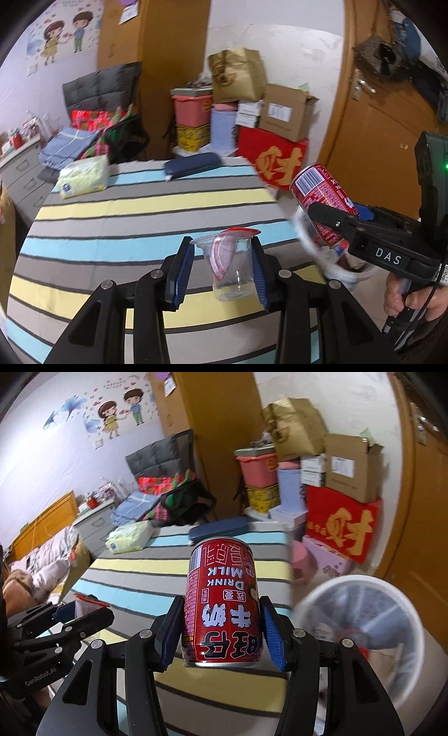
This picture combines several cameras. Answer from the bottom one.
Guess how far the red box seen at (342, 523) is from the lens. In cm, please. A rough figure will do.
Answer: 66
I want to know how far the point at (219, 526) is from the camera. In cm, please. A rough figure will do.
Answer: 41
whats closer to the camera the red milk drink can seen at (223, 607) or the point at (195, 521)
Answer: red milk drink can seen at (223, 607)
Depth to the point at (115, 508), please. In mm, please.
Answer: 1068
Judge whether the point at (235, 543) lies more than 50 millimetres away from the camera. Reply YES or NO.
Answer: YES
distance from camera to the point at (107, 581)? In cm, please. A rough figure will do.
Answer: 37
